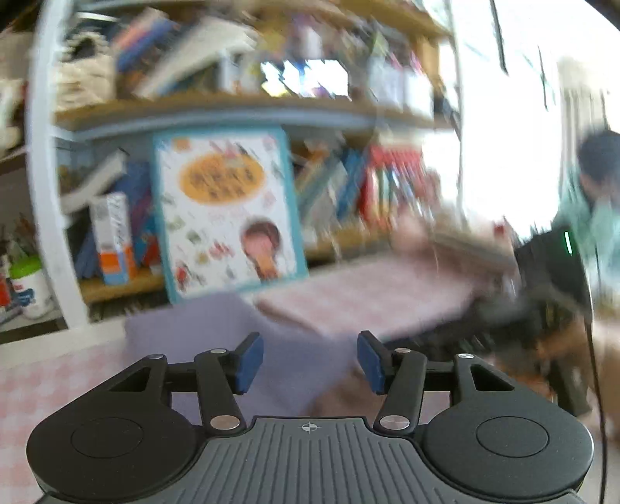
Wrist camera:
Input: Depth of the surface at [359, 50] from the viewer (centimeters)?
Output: about 46.9cm
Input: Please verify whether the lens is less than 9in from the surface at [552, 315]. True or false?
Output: true
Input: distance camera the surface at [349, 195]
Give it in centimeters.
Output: about 65.0cm
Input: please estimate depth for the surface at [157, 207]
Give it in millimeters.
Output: about 396mm
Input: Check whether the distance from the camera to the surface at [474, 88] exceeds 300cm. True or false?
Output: false
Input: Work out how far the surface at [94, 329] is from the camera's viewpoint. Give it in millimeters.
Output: about 344mm
